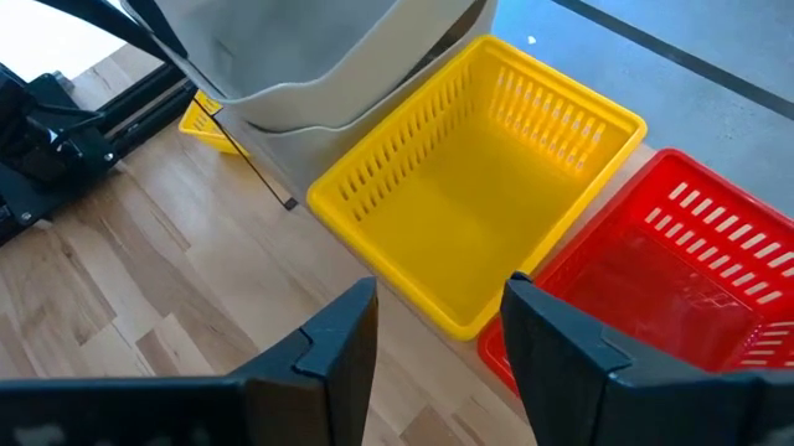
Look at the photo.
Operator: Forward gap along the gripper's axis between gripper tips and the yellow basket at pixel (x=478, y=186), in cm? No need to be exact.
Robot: 18 cm
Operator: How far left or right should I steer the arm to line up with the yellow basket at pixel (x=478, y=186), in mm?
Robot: right by 41 mm
